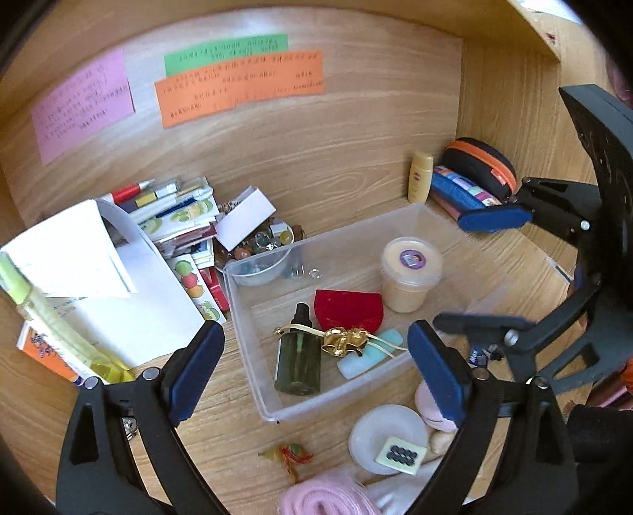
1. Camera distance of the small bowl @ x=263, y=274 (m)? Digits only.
0.268
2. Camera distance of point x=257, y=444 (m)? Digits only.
0.170
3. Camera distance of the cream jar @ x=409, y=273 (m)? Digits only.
0.227
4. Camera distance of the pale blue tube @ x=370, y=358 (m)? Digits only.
0.216
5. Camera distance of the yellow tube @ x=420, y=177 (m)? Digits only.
0.390
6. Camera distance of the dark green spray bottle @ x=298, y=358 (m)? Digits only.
0.199
